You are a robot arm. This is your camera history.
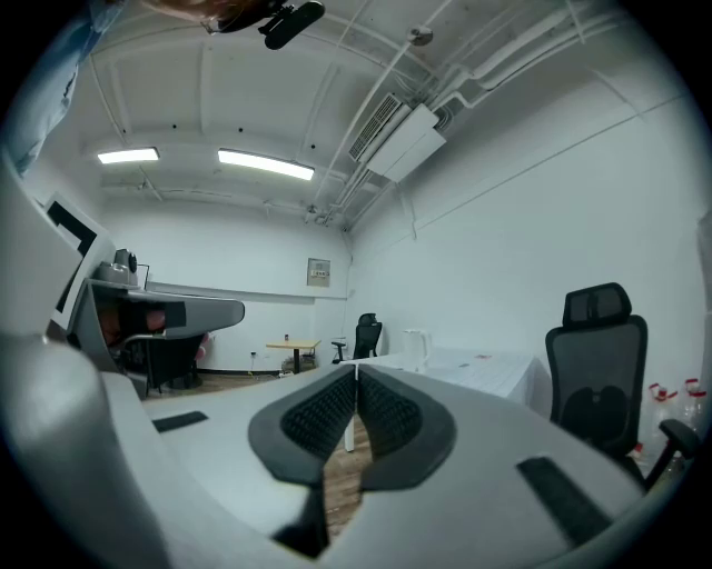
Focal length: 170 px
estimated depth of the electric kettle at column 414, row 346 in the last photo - 3 ft.
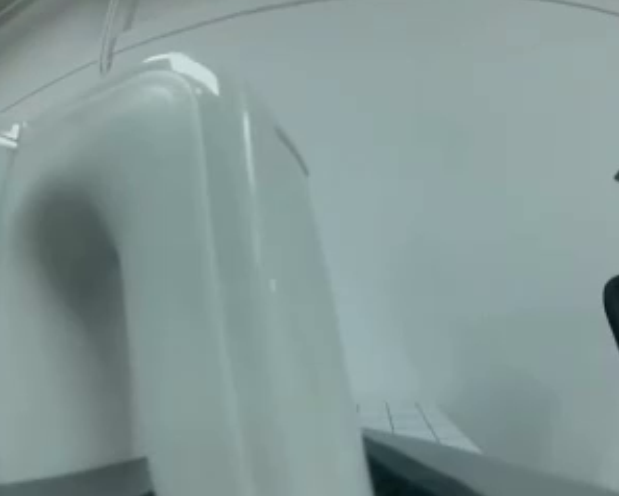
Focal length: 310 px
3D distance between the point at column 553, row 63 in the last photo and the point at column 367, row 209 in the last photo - 3 ft.
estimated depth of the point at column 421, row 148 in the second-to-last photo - 5 ft.
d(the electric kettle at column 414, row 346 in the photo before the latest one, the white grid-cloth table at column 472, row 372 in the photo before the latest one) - 1 ft.
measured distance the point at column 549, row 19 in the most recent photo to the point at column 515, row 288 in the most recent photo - 4 ft.
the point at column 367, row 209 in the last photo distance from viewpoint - 3 ft.
